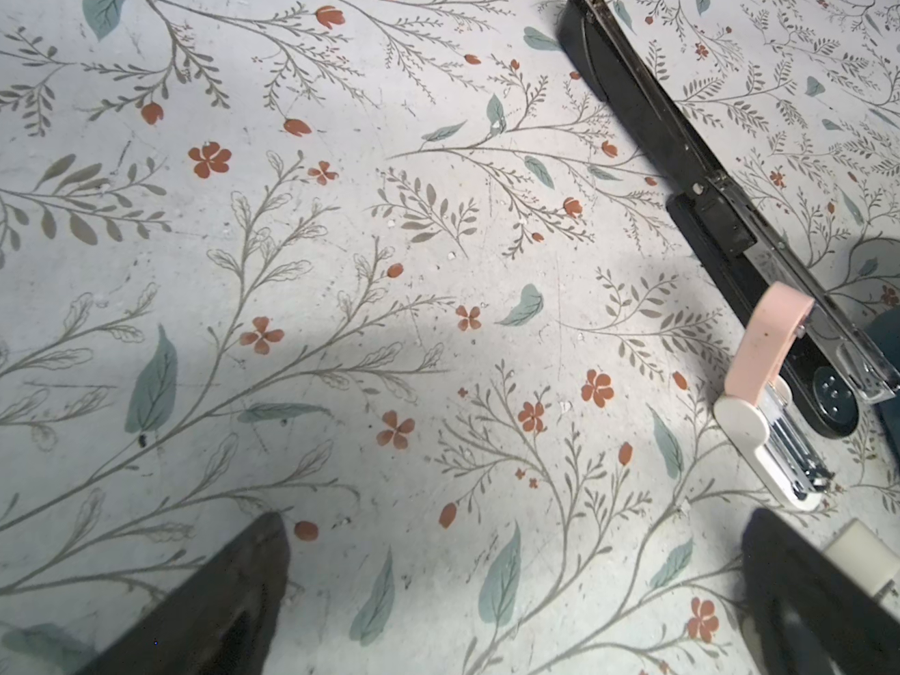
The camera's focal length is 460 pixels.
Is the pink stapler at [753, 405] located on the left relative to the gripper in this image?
no
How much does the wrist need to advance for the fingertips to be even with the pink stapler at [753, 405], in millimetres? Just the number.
103
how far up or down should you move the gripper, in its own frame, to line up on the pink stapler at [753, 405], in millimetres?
down: 60
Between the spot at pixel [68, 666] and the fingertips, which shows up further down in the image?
the spot at pixel [68, 666]
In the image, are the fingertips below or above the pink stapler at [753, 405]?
below
